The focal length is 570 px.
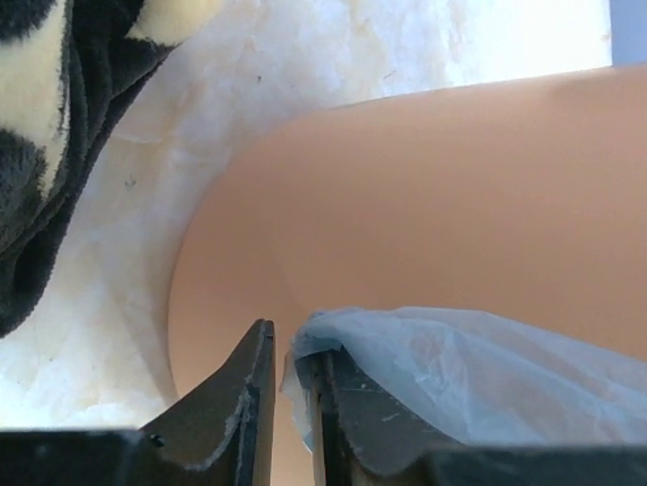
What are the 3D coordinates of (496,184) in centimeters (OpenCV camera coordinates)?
(4.5, -1.5, 15.2)

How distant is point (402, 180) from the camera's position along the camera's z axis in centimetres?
17.5

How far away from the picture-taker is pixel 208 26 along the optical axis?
0.257 metres

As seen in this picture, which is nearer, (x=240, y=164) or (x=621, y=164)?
(x=621, y=164)

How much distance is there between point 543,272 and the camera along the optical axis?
135 millimetres

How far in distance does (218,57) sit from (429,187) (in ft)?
0.472

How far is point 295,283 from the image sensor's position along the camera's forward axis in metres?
0.193

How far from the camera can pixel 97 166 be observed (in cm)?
22.7

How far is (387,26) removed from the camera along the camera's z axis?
346 millimetres

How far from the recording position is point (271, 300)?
201mm

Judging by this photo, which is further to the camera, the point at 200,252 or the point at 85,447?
the point at 200,252

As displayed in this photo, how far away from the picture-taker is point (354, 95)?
333 millimetres

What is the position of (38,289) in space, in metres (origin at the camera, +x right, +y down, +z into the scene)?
(-0.106, 0.017, 0.203)

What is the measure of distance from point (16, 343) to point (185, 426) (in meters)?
0.166

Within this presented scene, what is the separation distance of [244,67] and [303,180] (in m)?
0.094

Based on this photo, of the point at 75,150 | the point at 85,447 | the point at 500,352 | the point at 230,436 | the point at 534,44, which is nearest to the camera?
the point at 85,447

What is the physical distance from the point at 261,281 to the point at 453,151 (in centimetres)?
8.2

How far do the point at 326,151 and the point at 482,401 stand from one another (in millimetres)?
115

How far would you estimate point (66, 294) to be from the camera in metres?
0.224

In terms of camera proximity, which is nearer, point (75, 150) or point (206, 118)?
point (75, 150)

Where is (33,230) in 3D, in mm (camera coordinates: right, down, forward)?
(-93, -4, 176)

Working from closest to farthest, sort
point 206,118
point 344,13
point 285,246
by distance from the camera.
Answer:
point 285,246, point 206,118, point 344,13

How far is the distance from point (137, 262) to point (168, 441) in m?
0.184
